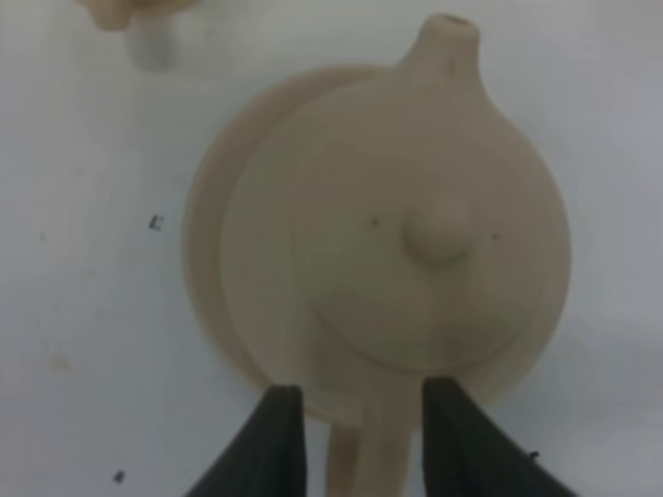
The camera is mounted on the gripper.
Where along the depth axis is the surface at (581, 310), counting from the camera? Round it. I'd estimate 22 centimetres.
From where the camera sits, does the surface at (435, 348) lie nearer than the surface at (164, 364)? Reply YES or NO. YES
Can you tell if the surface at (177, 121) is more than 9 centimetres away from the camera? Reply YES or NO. YES
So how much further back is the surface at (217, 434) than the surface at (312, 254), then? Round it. I'd say 6 centimetres.
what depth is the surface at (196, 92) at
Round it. I'd estimate 20 centimetres.
